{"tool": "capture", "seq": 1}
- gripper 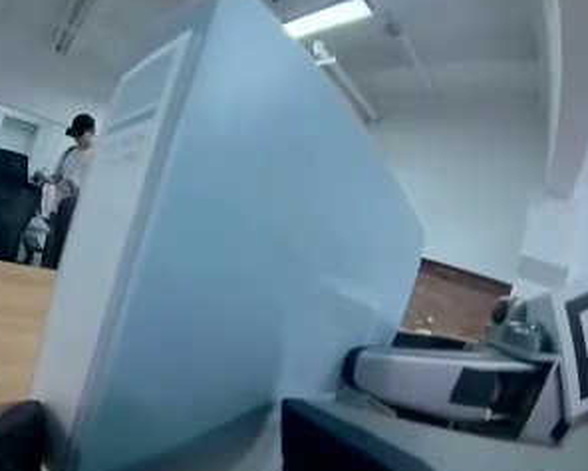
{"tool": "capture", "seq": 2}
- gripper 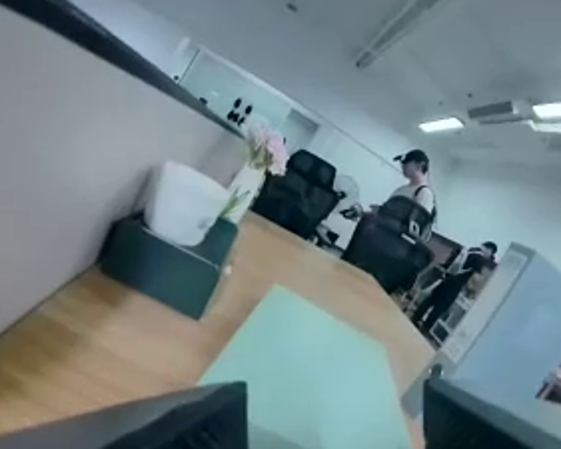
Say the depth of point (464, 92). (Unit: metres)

3.86 metres

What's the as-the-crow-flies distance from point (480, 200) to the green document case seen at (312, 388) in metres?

5.32 metres

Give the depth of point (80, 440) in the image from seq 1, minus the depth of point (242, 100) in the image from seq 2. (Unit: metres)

-5.85 metres

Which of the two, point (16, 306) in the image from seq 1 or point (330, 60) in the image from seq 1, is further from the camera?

point (330, 60) in the image from seq 1

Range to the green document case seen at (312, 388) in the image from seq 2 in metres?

0.30 metres

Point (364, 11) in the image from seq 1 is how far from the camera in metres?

2.02 metres

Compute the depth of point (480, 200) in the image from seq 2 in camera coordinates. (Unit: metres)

4.40 metres

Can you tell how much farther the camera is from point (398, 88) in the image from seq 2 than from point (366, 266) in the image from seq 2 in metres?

3.67 metres

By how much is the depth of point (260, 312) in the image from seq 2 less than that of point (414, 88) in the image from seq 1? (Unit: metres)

2.90 metres

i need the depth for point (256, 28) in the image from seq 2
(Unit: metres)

5.27 metres

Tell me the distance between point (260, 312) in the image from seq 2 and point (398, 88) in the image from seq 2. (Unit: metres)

5.99 metres

